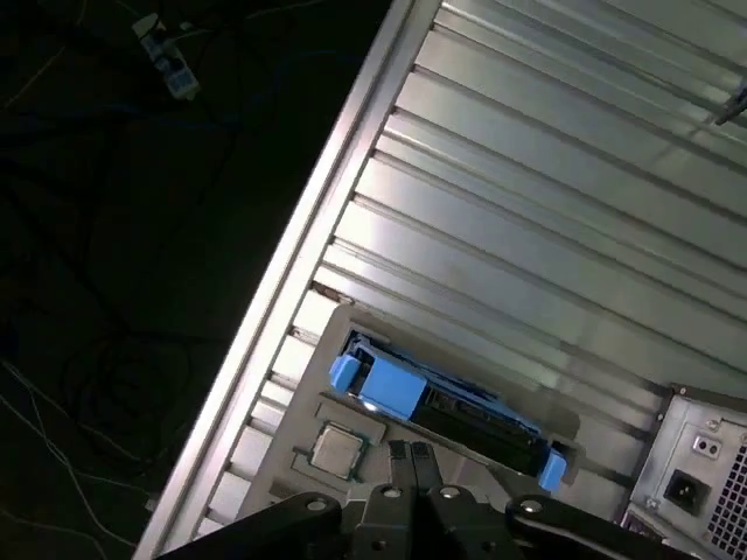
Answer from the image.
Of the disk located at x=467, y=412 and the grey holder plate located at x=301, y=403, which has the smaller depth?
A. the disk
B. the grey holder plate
A. the disk
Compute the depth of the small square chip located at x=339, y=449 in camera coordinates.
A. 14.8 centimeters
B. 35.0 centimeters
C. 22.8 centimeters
B. 35.0 centimeters
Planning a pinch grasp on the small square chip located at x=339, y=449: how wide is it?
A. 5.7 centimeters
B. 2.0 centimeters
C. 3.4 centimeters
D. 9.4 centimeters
C. 3.4 centimeters
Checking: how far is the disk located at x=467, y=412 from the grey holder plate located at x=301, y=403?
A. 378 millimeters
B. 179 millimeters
B. 179 millimeters
